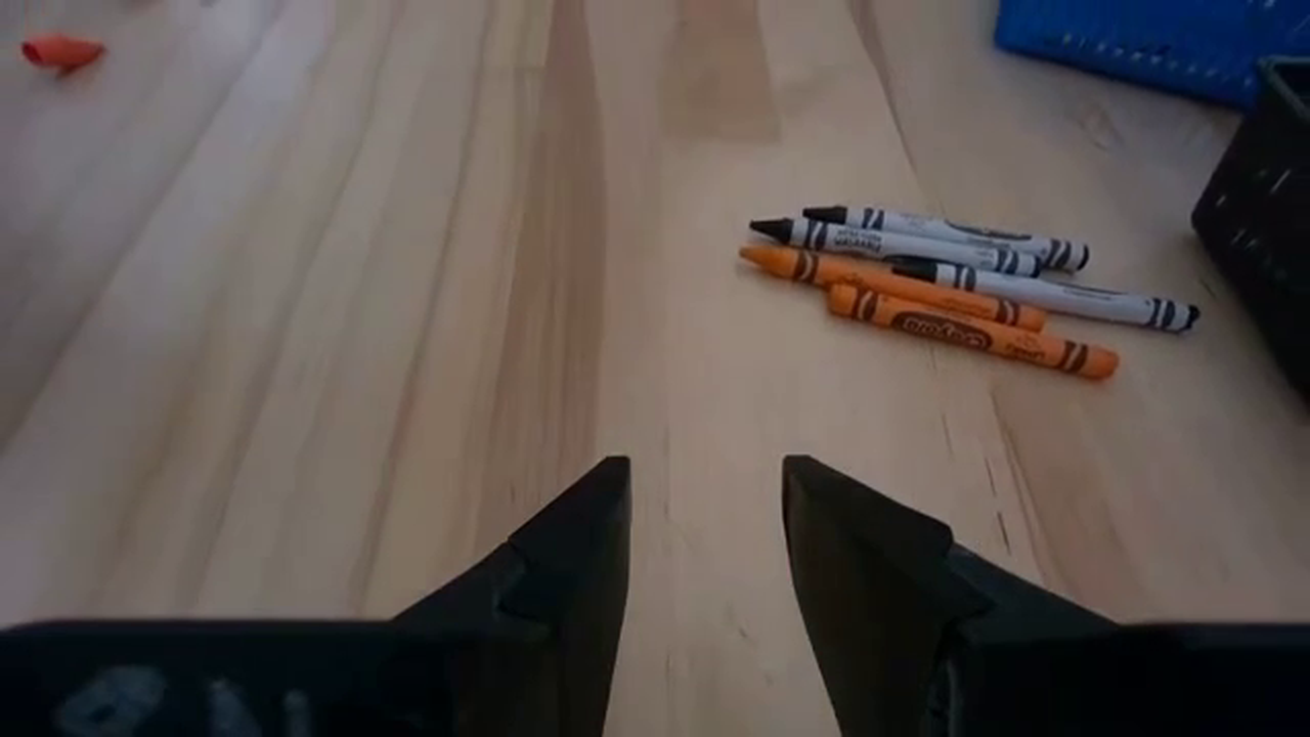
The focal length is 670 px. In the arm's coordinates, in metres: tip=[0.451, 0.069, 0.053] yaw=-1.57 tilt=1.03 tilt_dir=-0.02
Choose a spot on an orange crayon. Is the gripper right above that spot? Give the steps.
Orange crayon: at (52, 50)
Spot straight below the gripper: (700, 603)
Gap right in the image: about -0.234 m
Gap up in the image: about 0.191 m
Image right, in the arm's axes = (cos(yaw), sin(yaw)) = (cos(-1.57), sin(-1.57)) = (0.001, -1.000)
Image up, in the arm's axes = (-sin(yaw), cos(yaw)) = (1.000, 0.001)
Move = gap right * image right + gap up * image up = -0.234 * (0.001, -1.000) + 0.191 * (1.000, 0.001) = (0.191, 0.234) m
Target = tip + move = (0.451, 0.069) + (0.191, 0.234) = (0.642, 0.303) m
Distance to move = sqrt(0.191^2 + 0.234^2) = 0.302 m
Lined up (within 0.02 m)? 0.302 >= 0.02, so no
